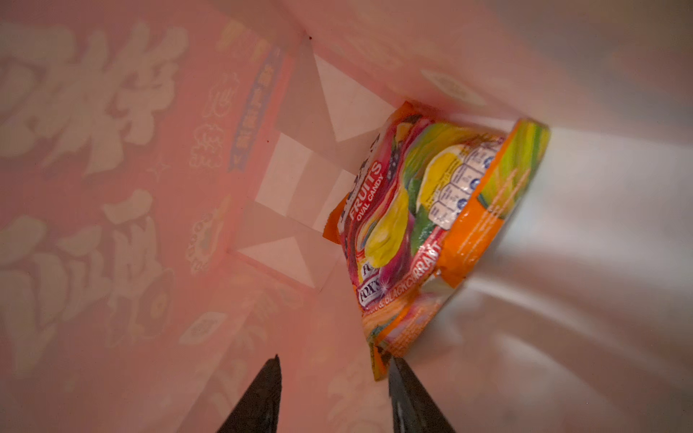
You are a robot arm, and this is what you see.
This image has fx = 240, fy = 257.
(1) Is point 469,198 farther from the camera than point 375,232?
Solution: no
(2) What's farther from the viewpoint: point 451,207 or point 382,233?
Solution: point 382,233
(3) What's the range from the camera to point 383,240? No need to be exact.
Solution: approximately 148 mm
